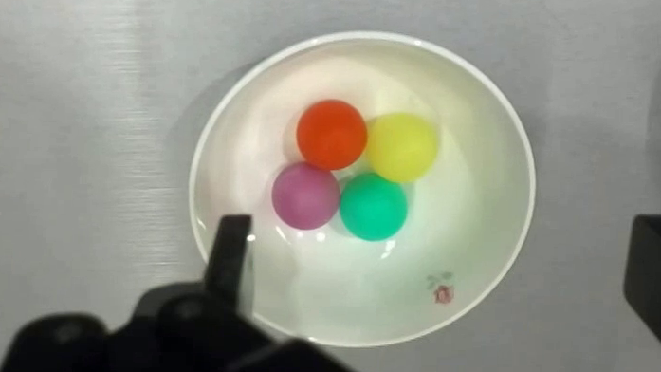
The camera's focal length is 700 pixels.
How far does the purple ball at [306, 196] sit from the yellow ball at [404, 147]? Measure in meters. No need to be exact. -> Just about 0.06 metres.
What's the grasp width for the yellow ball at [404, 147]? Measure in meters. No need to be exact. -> I'd put it at 0.04 metres.
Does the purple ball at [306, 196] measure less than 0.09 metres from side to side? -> yes
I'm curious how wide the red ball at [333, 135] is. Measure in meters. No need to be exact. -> Somewhere near 0.04 metres.
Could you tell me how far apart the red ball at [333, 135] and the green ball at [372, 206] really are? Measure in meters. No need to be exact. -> Just about 0.05 metres.
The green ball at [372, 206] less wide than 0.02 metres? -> no
